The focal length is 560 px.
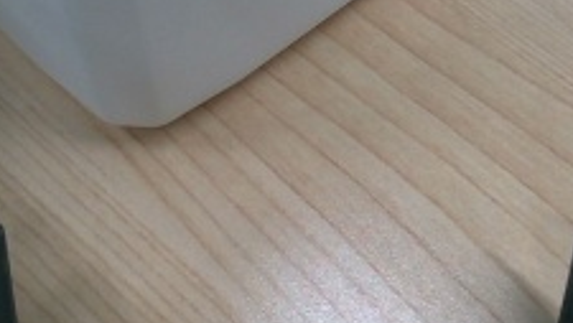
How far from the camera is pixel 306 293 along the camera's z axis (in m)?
0.100

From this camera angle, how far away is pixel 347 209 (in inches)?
4.33

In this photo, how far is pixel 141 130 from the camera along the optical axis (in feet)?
0.382

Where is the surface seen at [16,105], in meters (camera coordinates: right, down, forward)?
(-0.059, -0.012, 0.118)

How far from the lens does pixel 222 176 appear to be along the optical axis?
11.2cm

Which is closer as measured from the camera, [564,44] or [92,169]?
[92,169]

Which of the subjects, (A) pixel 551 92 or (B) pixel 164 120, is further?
(A) pixel 551 92

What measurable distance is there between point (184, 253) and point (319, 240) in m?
0.026

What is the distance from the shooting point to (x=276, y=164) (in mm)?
115

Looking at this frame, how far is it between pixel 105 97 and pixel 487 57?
0.088 metres

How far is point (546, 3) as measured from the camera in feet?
0.471

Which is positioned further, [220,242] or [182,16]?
[220,242]

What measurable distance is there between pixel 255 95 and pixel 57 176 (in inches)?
1.79

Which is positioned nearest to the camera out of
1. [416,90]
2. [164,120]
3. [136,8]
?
[136,8]

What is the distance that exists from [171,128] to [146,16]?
44mm

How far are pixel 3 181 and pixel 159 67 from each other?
0.049 m

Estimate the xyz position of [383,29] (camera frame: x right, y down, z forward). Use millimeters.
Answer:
(22, -31, 136)

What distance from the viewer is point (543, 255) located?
0.354 ft

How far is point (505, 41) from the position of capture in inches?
5.35

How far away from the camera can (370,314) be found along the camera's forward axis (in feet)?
0.326

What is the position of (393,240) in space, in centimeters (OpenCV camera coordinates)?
(2.0, 1.5, 10.7)

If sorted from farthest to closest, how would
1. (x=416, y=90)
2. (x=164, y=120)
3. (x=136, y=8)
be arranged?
(x=416, y=90) > (x=164, y=120) > (x=136, y=8)
